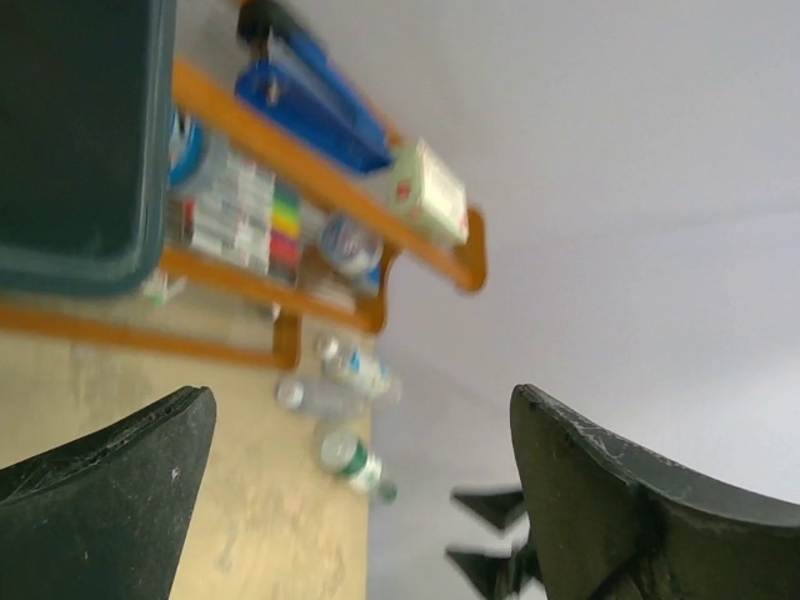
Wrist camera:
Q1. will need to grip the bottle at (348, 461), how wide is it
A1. 2.4 in

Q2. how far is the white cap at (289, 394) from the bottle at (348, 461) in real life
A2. 6.4 in

